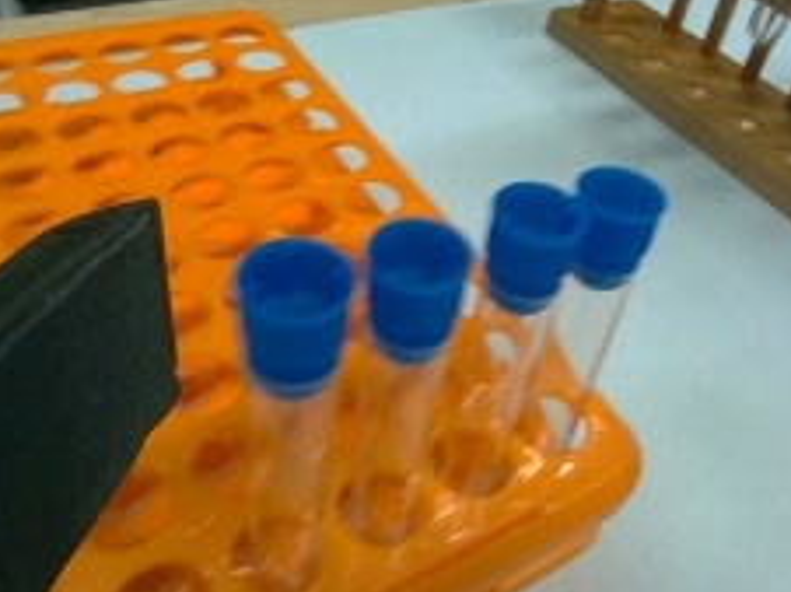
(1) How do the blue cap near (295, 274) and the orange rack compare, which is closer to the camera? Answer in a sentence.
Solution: Weighing the blue cap near (295, 274) against the orange rack for camera distance, the nearer is the blue cap.
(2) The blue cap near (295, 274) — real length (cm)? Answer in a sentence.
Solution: At full length, the blue cap near (295, 274) measures close to 2 centimetres.
